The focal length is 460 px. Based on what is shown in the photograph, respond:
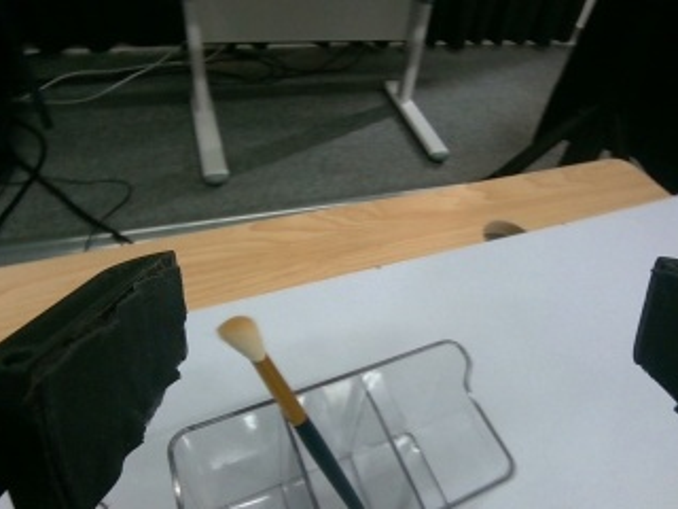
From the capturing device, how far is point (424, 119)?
5.367 feet

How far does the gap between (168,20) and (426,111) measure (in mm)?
1067

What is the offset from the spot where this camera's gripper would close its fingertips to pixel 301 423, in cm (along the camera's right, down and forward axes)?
(-3.1, 6.0, 7.2)

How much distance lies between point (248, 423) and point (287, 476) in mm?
75

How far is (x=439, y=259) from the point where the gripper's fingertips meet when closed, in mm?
283

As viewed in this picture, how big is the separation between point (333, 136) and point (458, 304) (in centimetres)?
132.9

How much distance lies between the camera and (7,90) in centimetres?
144.0

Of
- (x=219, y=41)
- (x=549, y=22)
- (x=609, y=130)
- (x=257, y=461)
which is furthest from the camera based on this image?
(x=549, y=22)

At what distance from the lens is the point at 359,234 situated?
0.428 m

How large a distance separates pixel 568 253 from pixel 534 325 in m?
0.100

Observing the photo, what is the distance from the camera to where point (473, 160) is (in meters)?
1.584

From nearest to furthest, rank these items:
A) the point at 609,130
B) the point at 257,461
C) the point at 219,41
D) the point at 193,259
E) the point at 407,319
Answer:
the point at 257,461 → the point at 407,319 → the point at 193,259 → the point at 609,130 → the point at 219,41

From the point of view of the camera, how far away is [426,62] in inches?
81.55

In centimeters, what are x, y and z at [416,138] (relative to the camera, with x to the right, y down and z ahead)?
(27.9, -41.4, 163.6)

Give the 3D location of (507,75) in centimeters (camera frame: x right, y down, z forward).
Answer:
(77.5, -82.4, 206.6)

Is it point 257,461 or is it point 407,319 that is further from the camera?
point 407,319

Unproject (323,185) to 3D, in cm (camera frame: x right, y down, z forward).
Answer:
(-4.7, -21.1, 142.2)

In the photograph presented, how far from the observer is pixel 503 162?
1593 millimetres

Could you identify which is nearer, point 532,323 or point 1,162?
point 532,323

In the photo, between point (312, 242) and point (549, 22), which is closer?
point (312, 242)

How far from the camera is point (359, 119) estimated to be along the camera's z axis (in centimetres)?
168.7

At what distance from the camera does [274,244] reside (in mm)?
410

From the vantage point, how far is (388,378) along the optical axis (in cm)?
20.8

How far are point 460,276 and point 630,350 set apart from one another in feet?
0.459

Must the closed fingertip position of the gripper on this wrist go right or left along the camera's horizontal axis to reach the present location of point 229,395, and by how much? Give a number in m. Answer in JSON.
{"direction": "left", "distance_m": 0.084}

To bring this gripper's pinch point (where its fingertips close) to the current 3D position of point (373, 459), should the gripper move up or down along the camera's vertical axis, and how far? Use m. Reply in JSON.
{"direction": "down", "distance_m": 0.113}

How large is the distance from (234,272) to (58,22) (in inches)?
71.60
